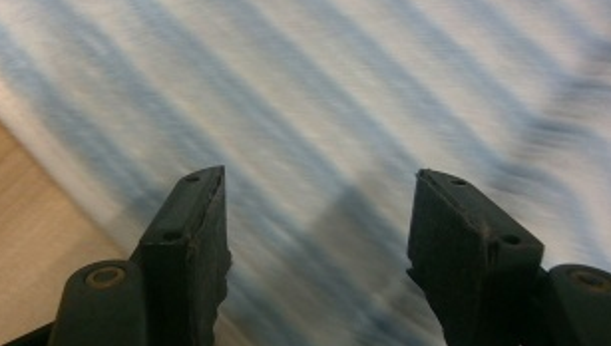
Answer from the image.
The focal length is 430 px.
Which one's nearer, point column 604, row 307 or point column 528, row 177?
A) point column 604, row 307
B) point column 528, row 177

A

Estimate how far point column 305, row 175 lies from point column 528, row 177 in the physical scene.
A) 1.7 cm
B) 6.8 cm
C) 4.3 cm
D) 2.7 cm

B

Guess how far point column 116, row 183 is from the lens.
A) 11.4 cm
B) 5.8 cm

A

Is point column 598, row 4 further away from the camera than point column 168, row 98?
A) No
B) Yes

B

